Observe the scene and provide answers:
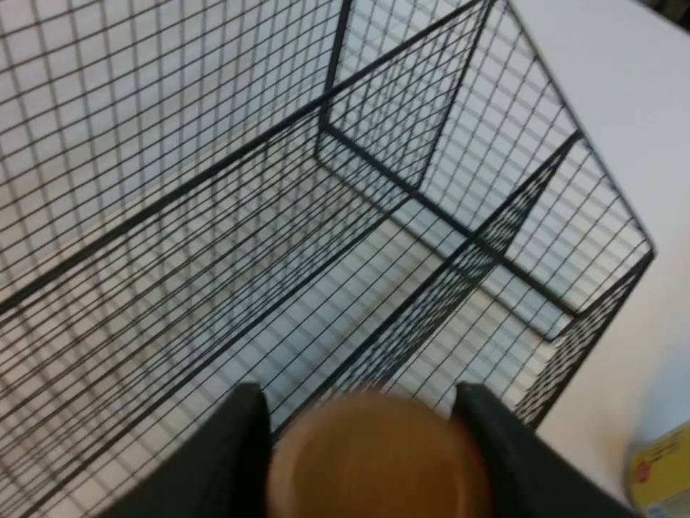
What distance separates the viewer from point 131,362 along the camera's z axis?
1.276 feet

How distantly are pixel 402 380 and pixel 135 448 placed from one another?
16.8 cm

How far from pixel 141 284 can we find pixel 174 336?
1.69 inches

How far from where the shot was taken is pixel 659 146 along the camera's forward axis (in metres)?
0.646

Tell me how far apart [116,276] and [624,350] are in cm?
36.7

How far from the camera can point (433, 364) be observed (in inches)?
17.20

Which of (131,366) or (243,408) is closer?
(243,408)

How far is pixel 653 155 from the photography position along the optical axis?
635 millimetres

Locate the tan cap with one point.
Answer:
[376,461]

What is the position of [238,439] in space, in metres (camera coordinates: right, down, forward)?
(-0.015, 0.026, 0.092)

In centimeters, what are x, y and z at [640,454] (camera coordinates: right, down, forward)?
(18.9, 12.5, 41.4)

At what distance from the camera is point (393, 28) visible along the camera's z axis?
63.8 cm

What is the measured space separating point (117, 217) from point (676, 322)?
43.0 cm

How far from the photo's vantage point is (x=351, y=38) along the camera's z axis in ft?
1.976

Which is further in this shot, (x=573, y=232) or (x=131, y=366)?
(x=573, y=232)

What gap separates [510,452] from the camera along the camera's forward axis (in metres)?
0.088

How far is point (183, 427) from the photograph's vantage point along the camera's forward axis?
37.2 cm

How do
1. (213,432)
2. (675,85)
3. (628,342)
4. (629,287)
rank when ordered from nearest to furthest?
(213,432)
(629,287)
(628,342)
(675,85)
